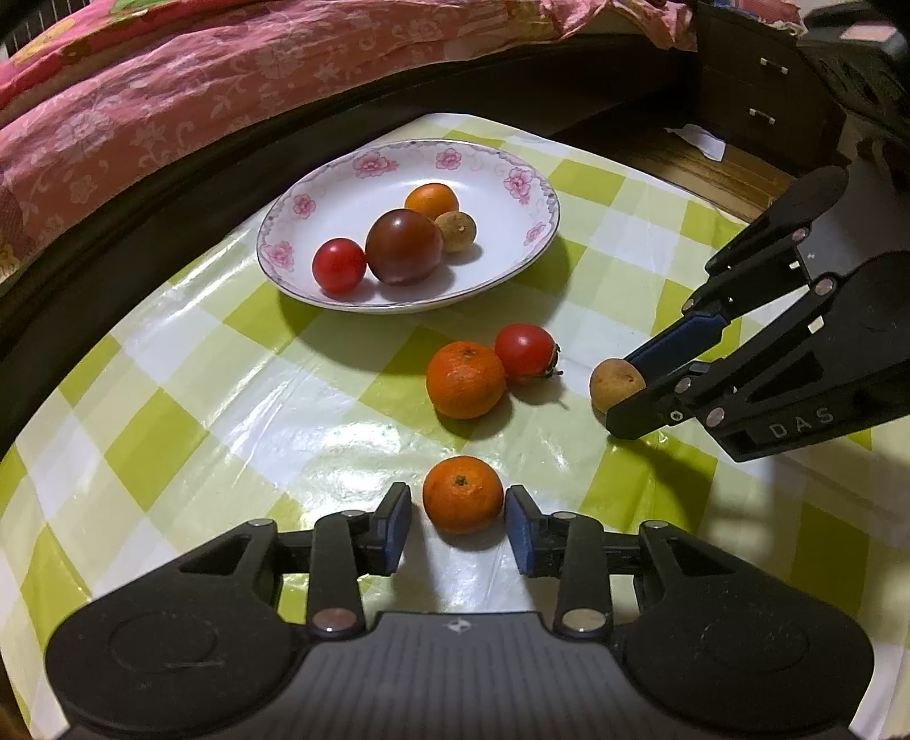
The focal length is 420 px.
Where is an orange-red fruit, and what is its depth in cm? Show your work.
Position in the image: (462, 492)
Opposite edges: (423, 505), (502, 485)
Span in the image = sqrt((502 - 423)^2 + (505 - 485)^2) = 81 px
Physical span: about 2.8 cm
Depth = focal length * physical span / span in the image = 420 * 2.8 / 81 = 14.5 cm
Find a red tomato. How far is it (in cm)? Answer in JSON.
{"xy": [339, 263], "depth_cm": 20.2}
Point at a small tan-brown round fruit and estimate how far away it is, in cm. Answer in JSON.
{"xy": [614, 378], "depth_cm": 16.9}
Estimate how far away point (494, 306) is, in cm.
22.2
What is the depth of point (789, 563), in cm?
13.5
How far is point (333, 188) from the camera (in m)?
0.262
